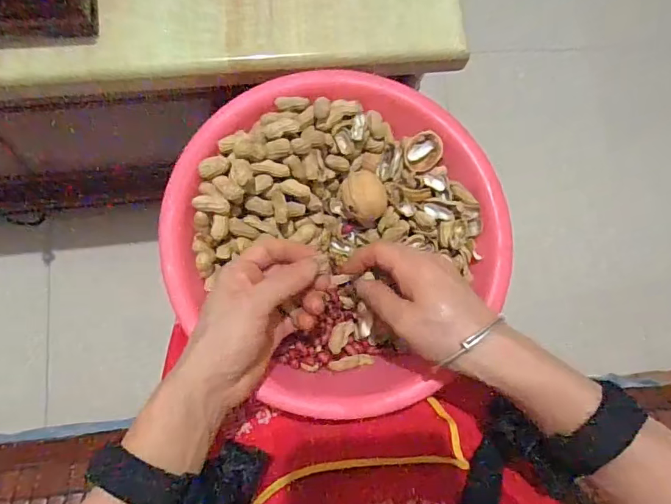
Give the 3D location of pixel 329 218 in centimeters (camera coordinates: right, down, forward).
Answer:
(-0.5, -3.0, 41.1)

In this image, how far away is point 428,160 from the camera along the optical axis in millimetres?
397

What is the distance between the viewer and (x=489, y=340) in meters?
0.287

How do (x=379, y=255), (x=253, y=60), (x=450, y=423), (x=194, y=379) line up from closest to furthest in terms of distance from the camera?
(x=194, y=379)
(x=379, y=255)
(x=450, y=423)
(x=253, y=60)

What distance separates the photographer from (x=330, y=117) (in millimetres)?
374

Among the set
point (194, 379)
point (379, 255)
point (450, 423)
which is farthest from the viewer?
point (450, 423)

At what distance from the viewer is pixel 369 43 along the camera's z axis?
481mm

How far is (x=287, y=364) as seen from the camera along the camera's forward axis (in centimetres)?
36.9

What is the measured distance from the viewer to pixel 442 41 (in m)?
0.486

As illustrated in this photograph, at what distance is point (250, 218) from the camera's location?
1.231ft

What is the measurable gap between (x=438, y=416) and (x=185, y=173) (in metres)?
0.277

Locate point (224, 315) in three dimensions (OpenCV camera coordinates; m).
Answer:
(-0.069, 0.040, 0.287)

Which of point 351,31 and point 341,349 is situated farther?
point 351,31

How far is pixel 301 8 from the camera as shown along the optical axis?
47.7cm

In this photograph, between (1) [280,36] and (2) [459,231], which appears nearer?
(2) [459,231]

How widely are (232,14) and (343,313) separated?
1.061 ft

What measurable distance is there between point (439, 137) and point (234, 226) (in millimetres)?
184

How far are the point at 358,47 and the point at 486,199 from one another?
0.219m

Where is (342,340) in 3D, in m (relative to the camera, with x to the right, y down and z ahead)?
(0.006, 0.074, 0.385)

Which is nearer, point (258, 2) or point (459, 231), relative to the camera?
point (459, 231)

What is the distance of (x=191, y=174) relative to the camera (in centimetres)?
35.9

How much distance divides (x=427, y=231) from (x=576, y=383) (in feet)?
0.515

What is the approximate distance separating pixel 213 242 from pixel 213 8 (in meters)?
0.266
